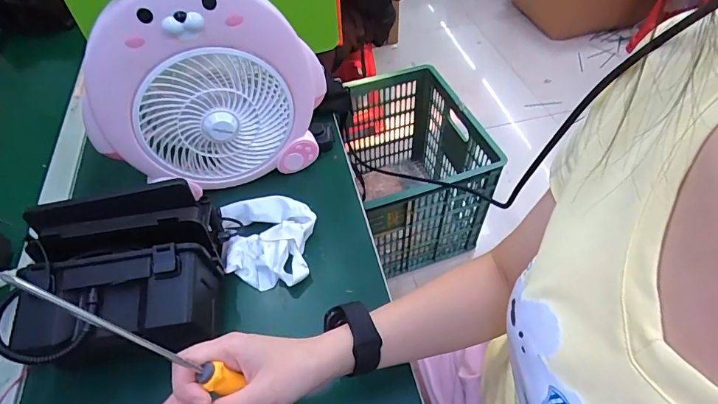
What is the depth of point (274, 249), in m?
0.514
